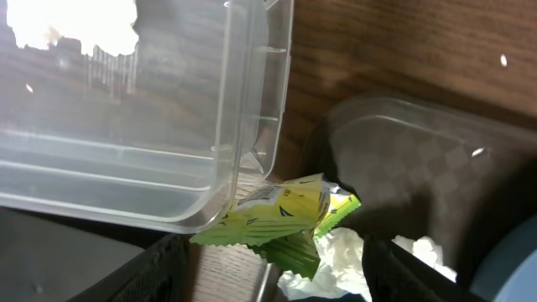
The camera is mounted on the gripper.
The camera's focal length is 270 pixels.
Would the white tissue seen at (38, 30) have to move rightward in the picture to reach its centre?
Answer:
yes
If you cut the photo vertically between the snack wrapper seen at (289, 212) and the white tissue seen at (38, 30), would the white tissue seen at (38, 30) be on the left-hand piece?
Answer:
yes
Which is nearer to bumping into the bottom border of the picture: the snack wrapper seen at (289, 212) or the white tissue seen at (38, 30)?
Answer:
the snack wrapper
